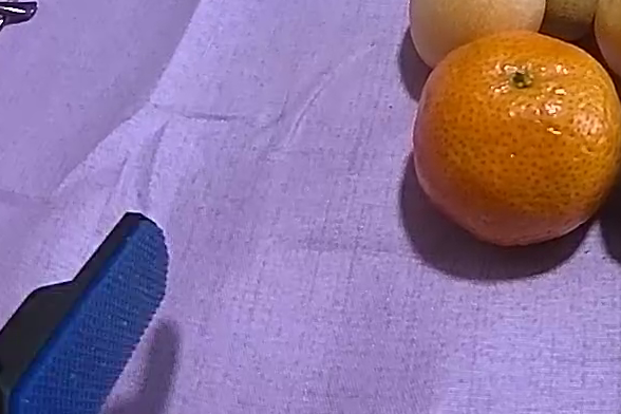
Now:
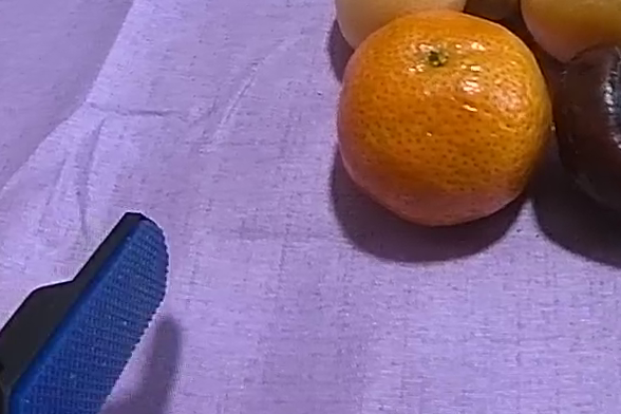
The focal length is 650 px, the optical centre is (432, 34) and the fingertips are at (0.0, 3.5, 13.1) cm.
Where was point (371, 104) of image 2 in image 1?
[456, 123]
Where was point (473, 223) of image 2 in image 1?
[545, 244]
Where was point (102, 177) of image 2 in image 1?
[164, 180]
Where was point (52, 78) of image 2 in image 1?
[111, 76]
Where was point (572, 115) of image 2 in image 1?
out of view
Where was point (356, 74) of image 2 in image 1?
[439, 91]
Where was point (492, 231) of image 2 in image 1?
[561, 252]
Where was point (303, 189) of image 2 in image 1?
[373, 202]
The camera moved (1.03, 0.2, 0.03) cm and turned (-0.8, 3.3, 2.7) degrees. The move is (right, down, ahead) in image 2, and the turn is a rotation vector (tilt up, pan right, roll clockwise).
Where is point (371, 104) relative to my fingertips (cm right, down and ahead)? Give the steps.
Match in image 1: (456, 123)
Lens distortion: small
With the camera's turn undone = (456, 123) rotated by (0.8, -3.3, -2.7) degrees = (422, 113)
Disparity in x = 422 - 371 = 51 px
Pixels from centre = 422 - 432 = -10 px
Depth = (focal length * move right - pixels from centre * move ahead) / disparity = (650 * 1.03 - (-10) * 0.03) / 51 = (669.5 - (-0.3)) / 51 = 669.8 / 51 = 13.1 cm
Right of the camera = (x - centre x) * depth / focal length = (371 - 432) * 13.1 / 650 = -1.2 cm
Down from the camera = (y - centre y) * depth / focal length = (104 - 34) * 13.1 / 650 = 1.4 cm
Offset = (right, down, depth) - fingertips = (-1.2, 1.4, 13.1) - (0.0, 3.5, 13.1) = (-1.2, -2.1, 0.0) cm
If I closed now, would that point be between the fingertips? no
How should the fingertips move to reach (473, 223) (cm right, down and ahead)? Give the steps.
Match in image 1: (545, 244)
Lens distortion: too large to triangulate
Depth by eye ~ 14.8 cm
Right of the camera = (x - centre x) * depth / focal length = (473 - 432) * 14.8 / 650 = 0.9 cm
Down from the camera = (y - centre y) * depth / focal length = (223 - 34) * 14.8 / 650 = 4.3 cm
Offset = (right, down, depth) - fingertips = (0.9, 4.3, 14.8) - (0.0, 3.5, 13.1) = (0.9, 0.8, 1.7) cm
If I closed now, would that point be between the fingertips? maybe
